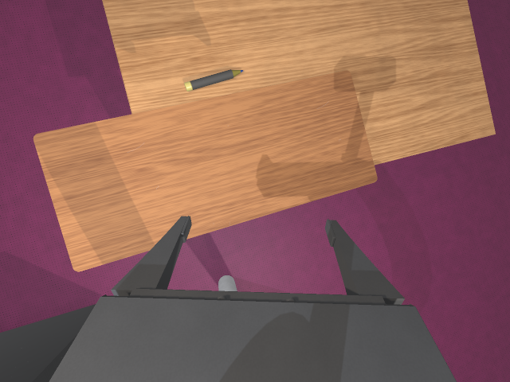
In order to align with the marker, should the arm translate left or right? Tell me briefly.
=> Left, judging by the image.
Tool tip moves 600 mm along its heading. Still short of the marker afterwards? (Y/N)
=> N.
how much to nudge the hand left or right for pixel <236, 202>
Roughly is fine. Tell me briefly.
=> 42 mm left to line up with pixel <236, 202>.
Pixel <173, 96>: how far in front of the fingers, along the direction the hand points? Roughly is fine. Tell me briefly.
=> Looks like 295 mm.
What lateral offset separates pixel <173, 96> from the gripper's fingertips? Roughly is fine. Tell me briefly.
=> 152 mm left, approximately.
Does pixel <383, 140> lie closer than 250 mm to the tips of the claw? (Y/N)
=> N.
